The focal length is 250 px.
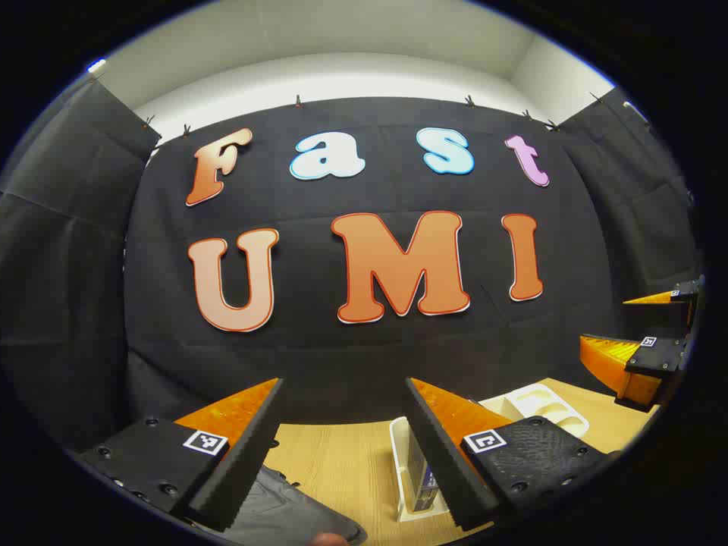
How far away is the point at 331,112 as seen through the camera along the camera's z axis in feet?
2.25

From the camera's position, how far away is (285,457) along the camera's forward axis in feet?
1.43

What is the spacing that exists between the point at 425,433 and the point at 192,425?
4.19 inches

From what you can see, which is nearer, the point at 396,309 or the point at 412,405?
the point at 412,405

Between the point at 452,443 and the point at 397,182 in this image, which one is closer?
the point at 452,443

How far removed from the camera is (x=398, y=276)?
2.101 feet

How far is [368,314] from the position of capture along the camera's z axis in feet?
2.09

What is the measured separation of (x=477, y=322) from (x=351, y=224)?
47.7cm

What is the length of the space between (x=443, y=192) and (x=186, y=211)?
2.705ft

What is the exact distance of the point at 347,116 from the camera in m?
0.69

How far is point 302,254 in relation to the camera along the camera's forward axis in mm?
648

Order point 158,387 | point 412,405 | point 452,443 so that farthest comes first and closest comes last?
point 158,387 > point 412,405 > point 452,443

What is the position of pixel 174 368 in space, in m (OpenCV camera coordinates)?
(-0.647, 0.377, 0.587)

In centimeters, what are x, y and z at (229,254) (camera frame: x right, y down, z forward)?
(-39.3, -6.5, 63.2)

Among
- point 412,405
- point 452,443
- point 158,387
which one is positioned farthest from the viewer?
point 158,387

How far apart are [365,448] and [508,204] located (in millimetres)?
946

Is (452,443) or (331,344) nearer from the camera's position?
(452,443)

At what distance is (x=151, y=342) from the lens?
0.58 m

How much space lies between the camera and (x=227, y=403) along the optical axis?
0.307 feet

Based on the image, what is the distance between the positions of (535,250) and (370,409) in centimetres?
79.9

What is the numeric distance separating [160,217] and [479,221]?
1072mm

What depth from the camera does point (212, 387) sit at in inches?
23.68

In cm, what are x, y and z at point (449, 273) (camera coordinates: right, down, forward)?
(23.6, 0.0, 64.1)
